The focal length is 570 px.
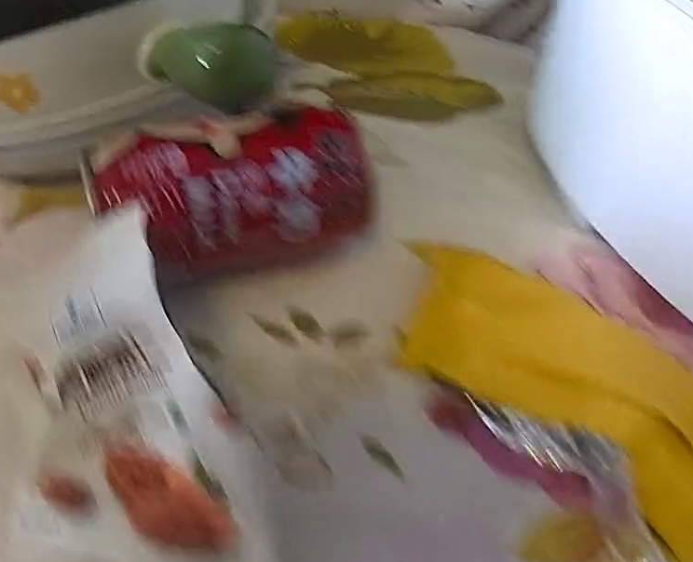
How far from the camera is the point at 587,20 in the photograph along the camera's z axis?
0.206 m

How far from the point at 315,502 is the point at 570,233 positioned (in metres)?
0.166

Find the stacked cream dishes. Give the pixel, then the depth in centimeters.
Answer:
(66, 72), 17.6 centimeters

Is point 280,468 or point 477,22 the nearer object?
point 280,468

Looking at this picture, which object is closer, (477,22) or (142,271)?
(142,271)

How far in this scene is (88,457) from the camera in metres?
0.143

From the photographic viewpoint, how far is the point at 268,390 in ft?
0.544

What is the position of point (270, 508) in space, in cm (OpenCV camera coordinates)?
(-1.9, 6.0, 14.2)

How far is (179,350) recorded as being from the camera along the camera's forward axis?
0.131m

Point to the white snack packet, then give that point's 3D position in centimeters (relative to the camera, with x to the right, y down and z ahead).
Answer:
(136, 388), at (-5.6, 2.8, 14.3)

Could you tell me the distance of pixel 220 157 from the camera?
16.0cm

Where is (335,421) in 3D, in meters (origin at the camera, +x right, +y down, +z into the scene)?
(-0.003, 0.040, 0.163)

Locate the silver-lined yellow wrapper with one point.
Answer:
(578, 369)

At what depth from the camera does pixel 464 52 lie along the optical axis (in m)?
0.342

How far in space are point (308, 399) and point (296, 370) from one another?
0.035 ft

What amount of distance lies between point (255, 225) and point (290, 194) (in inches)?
0.54

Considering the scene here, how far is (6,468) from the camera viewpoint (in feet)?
0.453

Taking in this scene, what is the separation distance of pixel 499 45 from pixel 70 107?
0.289 metres

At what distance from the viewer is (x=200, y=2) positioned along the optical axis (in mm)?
191

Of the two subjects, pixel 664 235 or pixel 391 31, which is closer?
pixel 664 235
